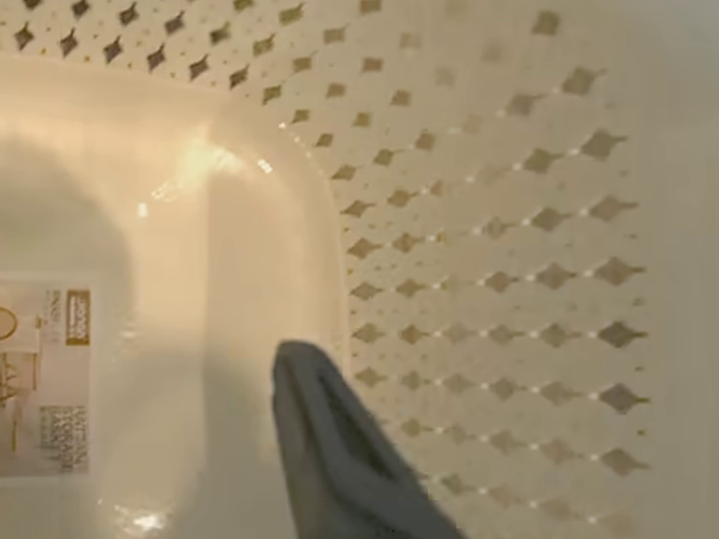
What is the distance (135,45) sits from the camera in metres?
0.199

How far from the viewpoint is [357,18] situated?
0.173 m

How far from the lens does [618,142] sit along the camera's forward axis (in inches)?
6.44

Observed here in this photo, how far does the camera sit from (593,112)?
15.8 centimetres

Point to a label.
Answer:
[31,374]
